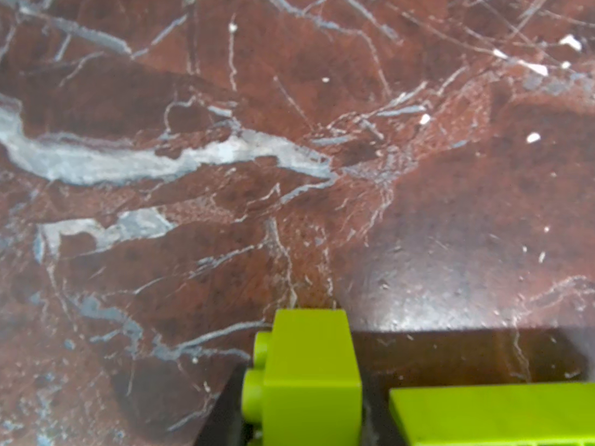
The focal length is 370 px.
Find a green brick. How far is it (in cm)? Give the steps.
Location: (303, 385)
Endpoints: (242, 406), (361, 406)
Apparent span = 361 - 242 = 119 px
Actual span ≈ 2.5 cm
Distance from the camera = focal length · actual span / apparent span = 370 · 2.5 / 119 = 7.8 cm
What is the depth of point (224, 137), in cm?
9.7
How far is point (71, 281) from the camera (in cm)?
9.9
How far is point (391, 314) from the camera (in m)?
0.104
